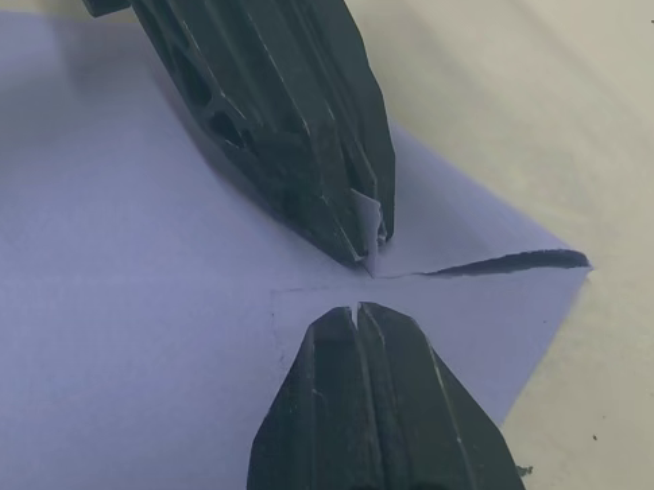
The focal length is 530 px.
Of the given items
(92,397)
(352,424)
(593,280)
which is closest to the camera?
(352,424)

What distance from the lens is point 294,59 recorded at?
0.302 ft

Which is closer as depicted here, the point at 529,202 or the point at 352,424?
the point at 352,424

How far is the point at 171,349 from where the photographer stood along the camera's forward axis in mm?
95

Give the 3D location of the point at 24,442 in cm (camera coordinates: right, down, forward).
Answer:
(-5.0, 3.3, 8.4)

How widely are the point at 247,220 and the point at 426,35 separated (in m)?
0.092

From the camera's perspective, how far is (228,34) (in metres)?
0.092

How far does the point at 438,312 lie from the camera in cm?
10.7

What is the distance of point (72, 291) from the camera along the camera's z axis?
0.100 metres

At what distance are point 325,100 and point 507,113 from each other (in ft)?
0.255

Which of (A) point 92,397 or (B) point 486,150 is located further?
(B) point 486,150

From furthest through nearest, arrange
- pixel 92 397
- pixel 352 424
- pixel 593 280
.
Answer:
pixel 593 280 > pixel 92 397 > pixel 352 424

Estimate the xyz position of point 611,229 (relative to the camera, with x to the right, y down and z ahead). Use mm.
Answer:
(71, -4, 134)

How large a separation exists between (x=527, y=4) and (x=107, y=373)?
17.4cm

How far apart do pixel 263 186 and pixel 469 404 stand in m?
0.059

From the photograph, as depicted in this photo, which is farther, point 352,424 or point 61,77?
point 61,77

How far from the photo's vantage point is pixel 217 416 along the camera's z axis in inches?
3.46

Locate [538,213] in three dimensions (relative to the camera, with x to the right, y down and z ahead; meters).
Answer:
(0.052, -0.008, 0.130)

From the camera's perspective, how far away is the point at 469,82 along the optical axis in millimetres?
156

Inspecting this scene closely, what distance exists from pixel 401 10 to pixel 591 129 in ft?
0.223

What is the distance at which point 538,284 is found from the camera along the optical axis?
0.115 metres

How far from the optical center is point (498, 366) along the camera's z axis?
104 mm

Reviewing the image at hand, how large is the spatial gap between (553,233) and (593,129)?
0.049 meters
